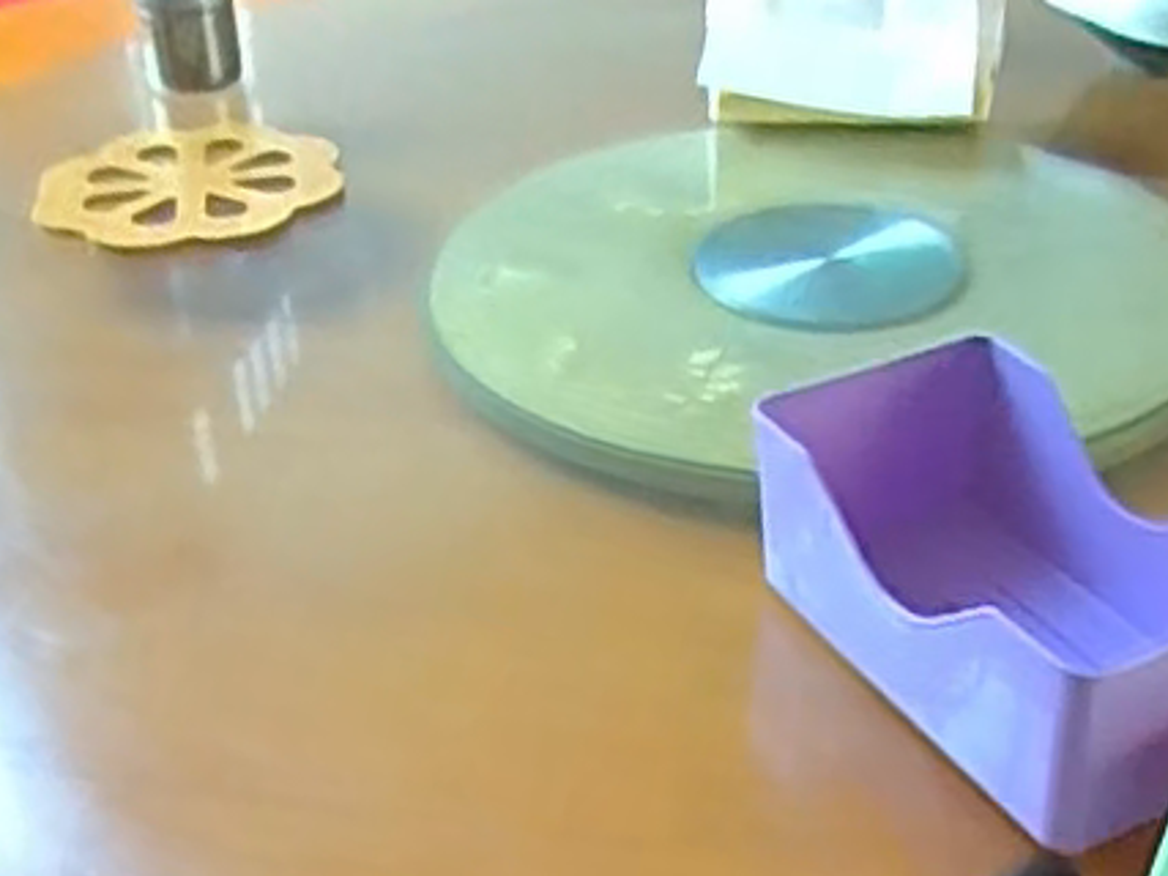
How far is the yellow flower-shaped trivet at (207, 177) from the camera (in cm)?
79.3
